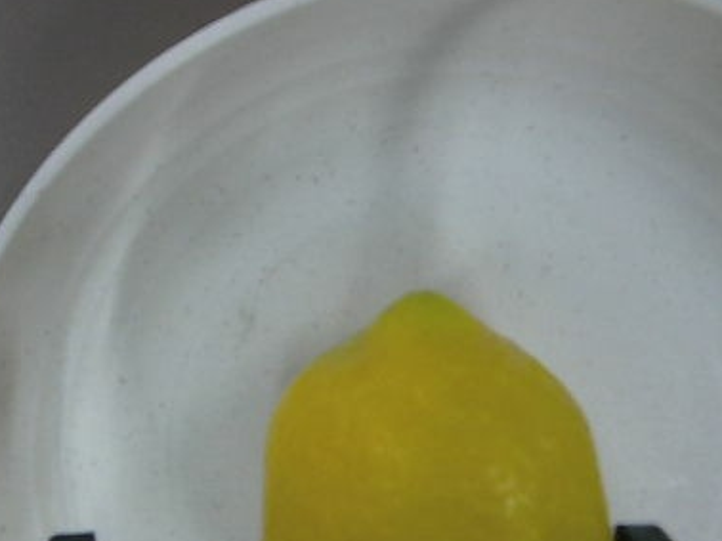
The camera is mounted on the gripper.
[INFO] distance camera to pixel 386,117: 168 mm
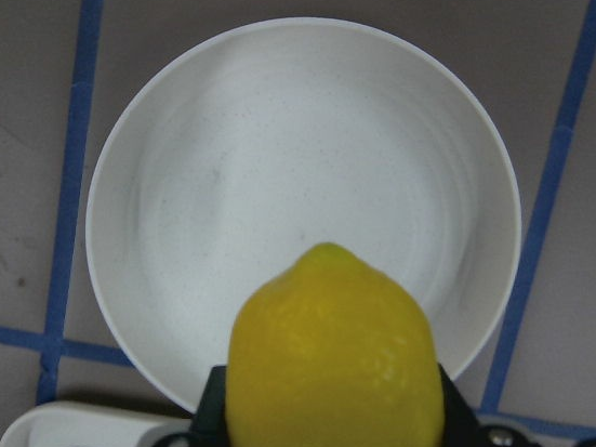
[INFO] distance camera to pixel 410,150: 243 mm
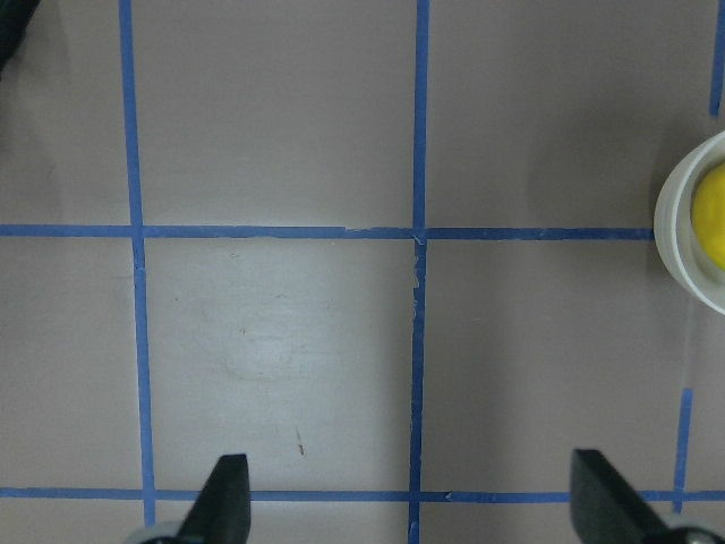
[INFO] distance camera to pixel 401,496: 478 mm
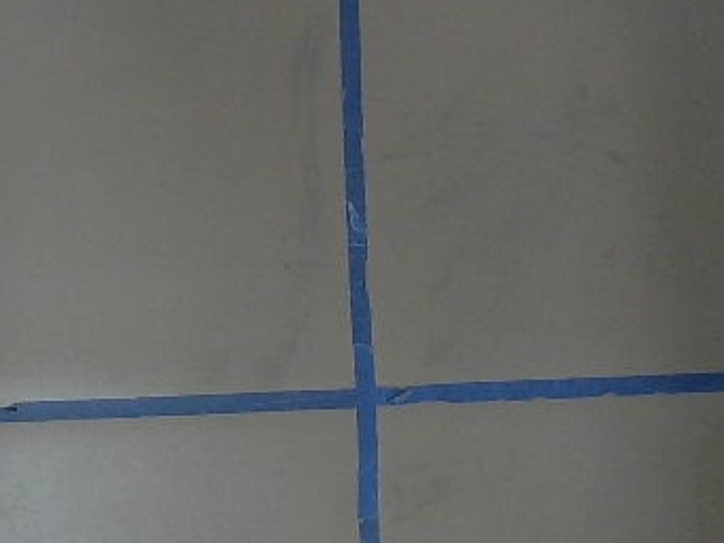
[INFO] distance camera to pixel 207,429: 489 mm
